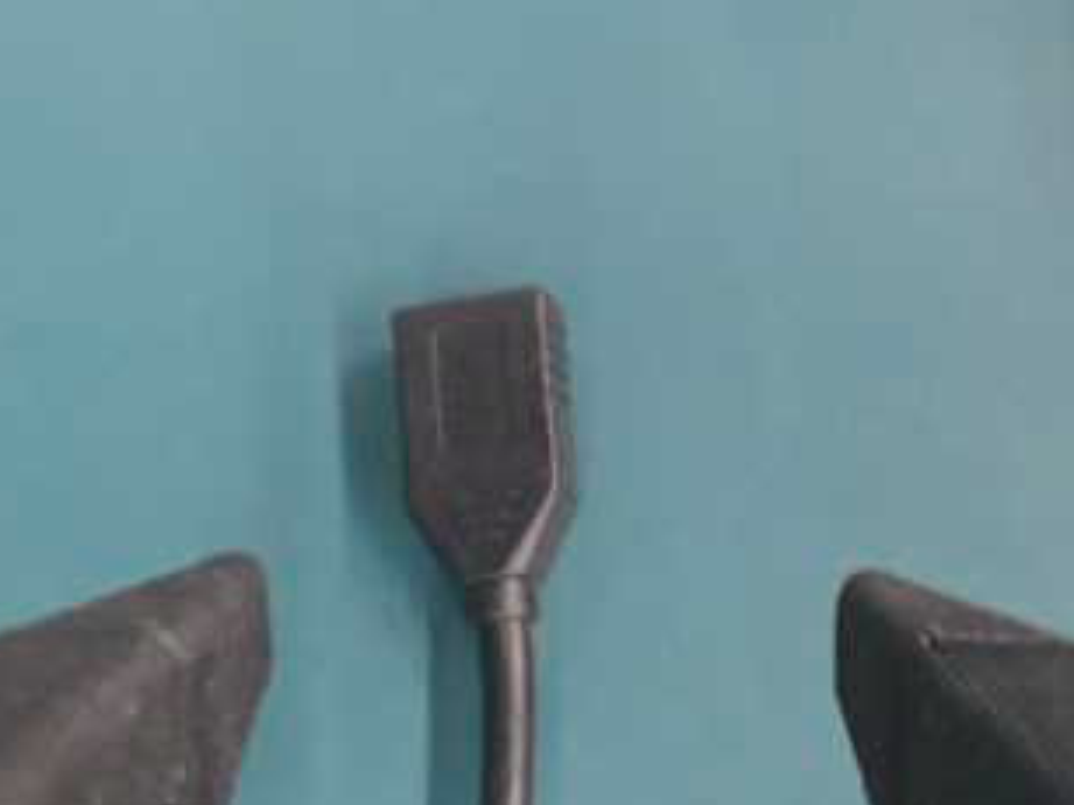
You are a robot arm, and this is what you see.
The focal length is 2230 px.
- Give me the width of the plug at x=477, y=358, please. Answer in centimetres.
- 1.7 centimetres
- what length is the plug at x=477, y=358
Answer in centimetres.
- 3.4 centimetres
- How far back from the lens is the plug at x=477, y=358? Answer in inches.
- 9.2 inches
